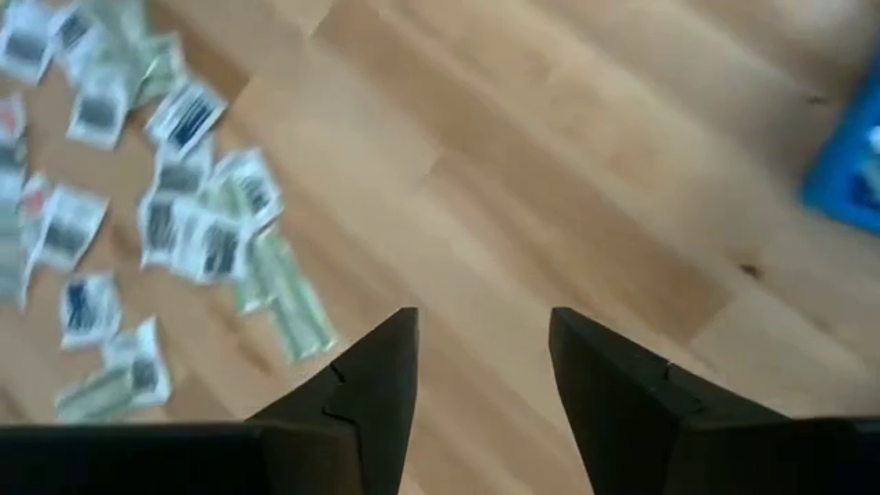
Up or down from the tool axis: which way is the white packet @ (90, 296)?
Move the gripper down.

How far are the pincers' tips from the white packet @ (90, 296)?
That's about 34.1 centimetres.

